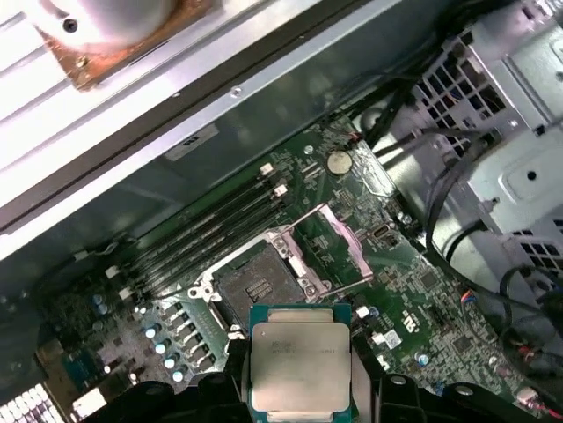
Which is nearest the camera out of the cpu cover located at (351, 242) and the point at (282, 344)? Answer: the point at (282, 344)
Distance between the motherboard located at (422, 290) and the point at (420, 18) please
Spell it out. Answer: twenty centimetres
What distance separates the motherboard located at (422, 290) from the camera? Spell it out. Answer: twenty-nine centimetres
